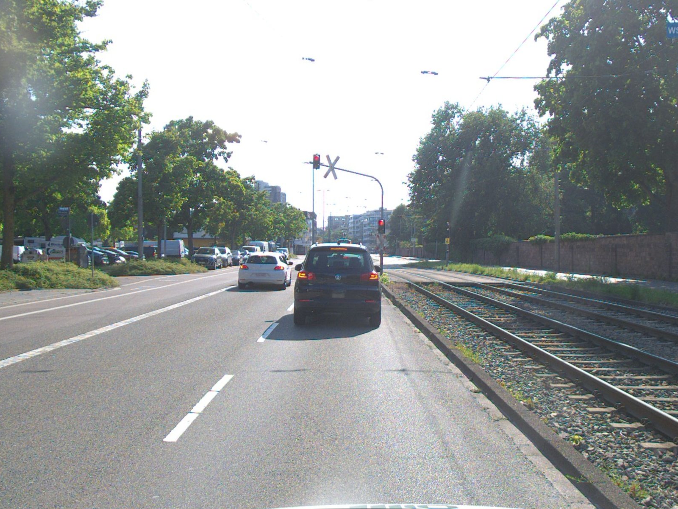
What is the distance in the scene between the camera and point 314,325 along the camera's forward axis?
45.3ft

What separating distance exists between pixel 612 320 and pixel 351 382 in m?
9.43

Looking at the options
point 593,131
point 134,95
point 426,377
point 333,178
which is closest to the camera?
point 426,377

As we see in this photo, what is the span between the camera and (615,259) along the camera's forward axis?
116 feet

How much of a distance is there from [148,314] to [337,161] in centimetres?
2282

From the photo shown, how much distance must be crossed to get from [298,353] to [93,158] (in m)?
22.7

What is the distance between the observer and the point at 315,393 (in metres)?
7.41

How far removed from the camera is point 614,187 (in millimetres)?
30990

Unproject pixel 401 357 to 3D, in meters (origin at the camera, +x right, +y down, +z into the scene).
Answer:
(0.92, 1.43, 9.93)

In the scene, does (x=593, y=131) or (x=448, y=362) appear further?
(x=593, y=131)

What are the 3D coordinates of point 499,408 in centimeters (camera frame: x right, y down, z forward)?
(165, 151, 696)

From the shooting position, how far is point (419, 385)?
7.92 m

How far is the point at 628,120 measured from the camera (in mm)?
26313

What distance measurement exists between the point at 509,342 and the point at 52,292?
757 inches

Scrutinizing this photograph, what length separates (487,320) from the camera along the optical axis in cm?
1582

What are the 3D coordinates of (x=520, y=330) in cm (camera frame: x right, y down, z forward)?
(372, 148, 1390)

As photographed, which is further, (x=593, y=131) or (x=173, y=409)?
(x=593, y=131)

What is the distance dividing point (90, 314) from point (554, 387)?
11.3 metres

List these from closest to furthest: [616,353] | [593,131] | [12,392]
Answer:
[12,392]
[616,353]
[593,131]

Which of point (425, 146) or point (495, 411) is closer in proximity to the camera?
point (495, 411)

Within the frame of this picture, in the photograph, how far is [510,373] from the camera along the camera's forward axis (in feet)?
28.8

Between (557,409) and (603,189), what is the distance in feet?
97.0

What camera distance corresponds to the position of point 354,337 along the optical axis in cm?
1215
